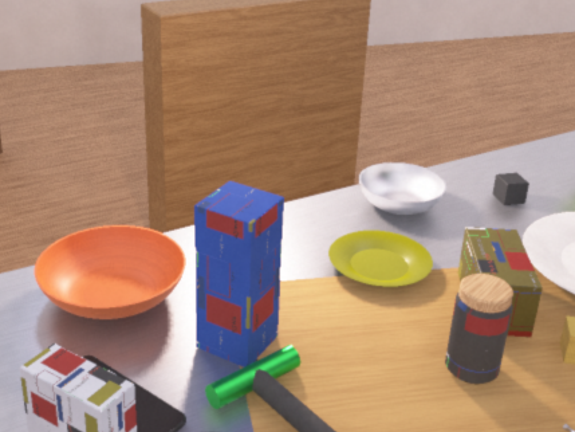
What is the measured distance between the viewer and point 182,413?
82.6 centimetres

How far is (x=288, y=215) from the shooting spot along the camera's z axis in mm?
1211

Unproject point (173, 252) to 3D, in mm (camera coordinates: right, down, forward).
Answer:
(-149, 48, 1038)

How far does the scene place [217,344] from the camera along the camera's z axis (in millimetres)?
909

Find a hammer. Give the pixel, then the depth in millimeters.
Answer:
[302,419], 807 millimeters

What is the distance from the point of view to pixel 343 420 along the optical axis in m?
0.841

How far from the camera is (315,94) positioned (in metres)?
2.280

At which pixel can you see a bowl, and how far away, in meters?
(401, 187), 1.288 meters

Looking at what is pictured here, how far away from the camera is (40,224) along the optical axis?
2411 millimetres

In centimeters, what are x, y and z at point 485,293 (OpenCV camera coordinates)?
(20.9, 8.1, 85.5)

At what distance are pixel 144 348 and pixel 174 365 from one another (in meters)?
0.048

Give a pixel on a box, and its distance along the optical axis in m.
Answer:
(508,266), 0.977 m

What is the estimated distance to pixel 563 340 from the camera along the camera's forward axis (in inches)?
37.50

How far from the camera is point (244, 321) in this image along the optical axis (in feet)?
2.864
